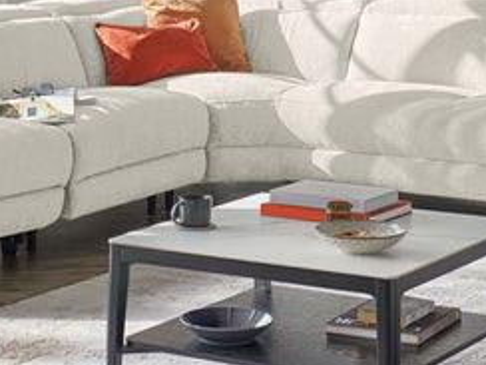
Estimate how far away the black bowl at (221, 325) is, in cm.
444.1
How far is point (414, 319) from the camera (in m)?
4.45
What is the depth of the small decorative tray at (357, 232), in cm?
431.6
